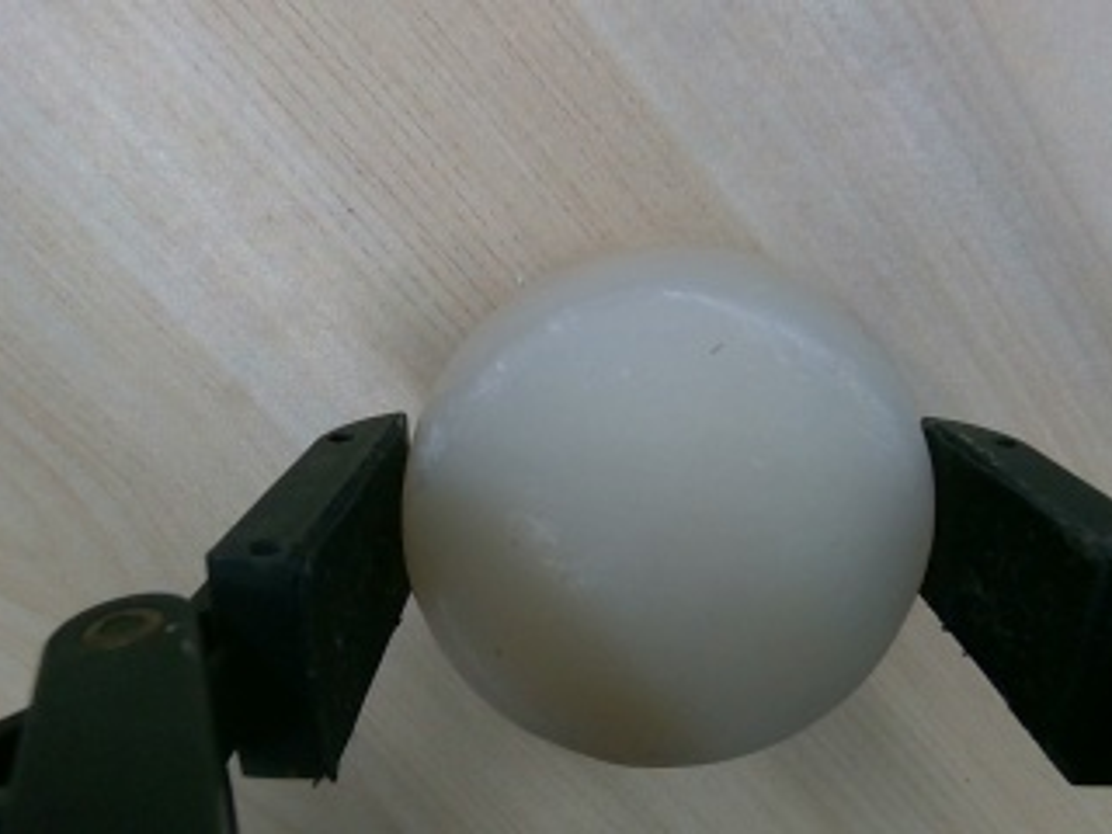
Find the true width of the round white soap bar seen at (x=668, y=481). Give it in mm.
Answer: 59 mm
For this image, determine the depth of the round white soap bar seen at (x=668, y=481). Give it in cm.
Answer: 7.7 cm
